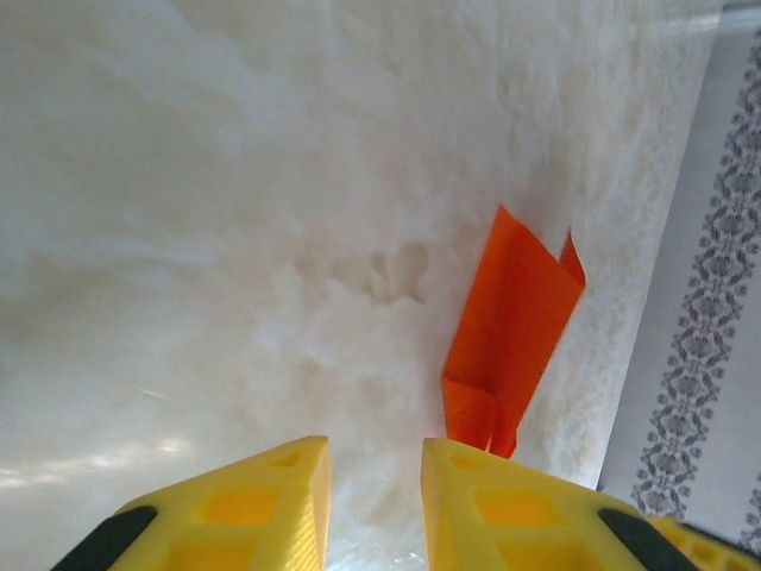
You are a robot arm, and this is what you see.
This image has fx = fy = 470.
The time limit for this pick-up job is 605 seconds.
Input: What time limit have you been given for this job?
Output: My time limit for this job is 605 seconds.
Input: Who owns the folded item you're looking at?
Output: I can't tell from the photo who owns it.
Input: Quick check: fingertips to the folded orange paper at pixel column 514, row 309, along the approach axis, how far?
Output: 161 mm
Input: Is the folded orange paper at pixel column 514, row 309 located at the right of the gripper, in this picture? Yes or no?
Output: Yes
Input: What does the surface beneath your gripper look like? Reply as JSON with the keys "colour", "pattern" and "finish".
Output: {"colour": "cream white", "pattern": "marbled", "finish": "glossy"}
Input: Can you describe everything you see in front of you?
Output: I see a folded orange piece, like paper, lying on a glossy, pale marbled surface. My two yellow gripper fingers reach in from the bottom of the view. Along the right side, past the edge of the surface, there is a pale grey area with a dark ornamental pattern.
